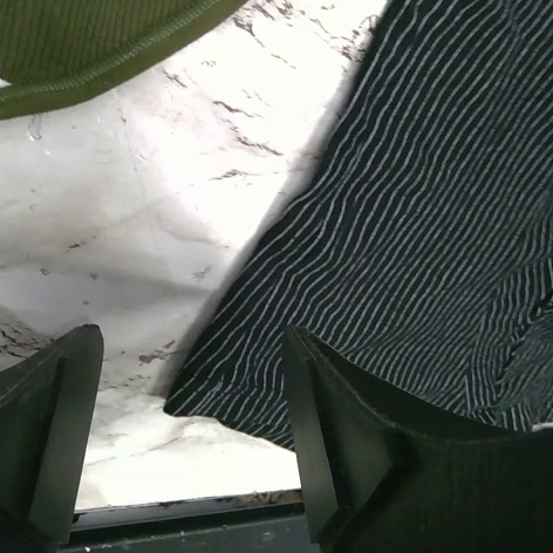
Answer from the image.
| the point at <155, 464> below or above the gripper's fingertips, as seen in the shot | Below. |
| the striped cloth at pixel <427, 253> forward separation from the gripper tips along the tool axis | 5 cm. |
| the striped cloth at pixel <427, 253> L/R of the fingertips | Right. |
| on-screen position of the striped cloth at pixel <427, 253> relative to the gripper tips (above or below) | Above. |
